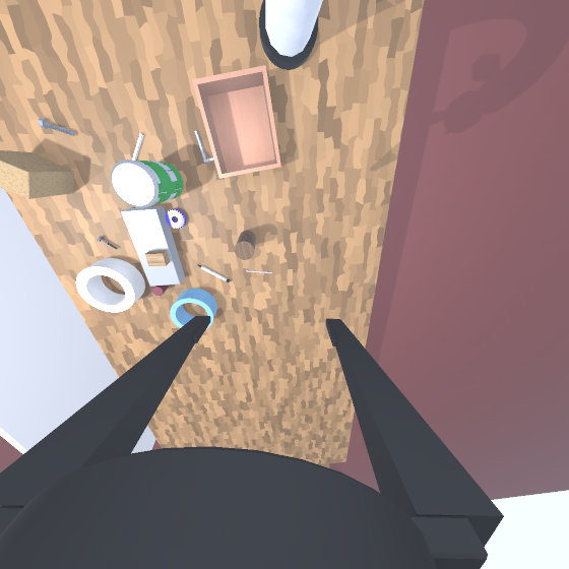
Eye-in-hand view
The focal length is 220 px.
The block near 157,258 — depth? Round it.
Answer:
44 centimeters
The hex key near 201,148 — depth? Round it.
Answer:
41 centimeters
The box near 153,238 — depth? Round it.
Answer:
44 centimeters
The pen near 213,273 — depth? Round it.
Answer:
52 centimeters
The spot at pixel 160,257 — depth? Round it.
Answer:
44 centimeters
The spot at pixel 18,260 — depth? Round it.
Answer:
61 centimeters
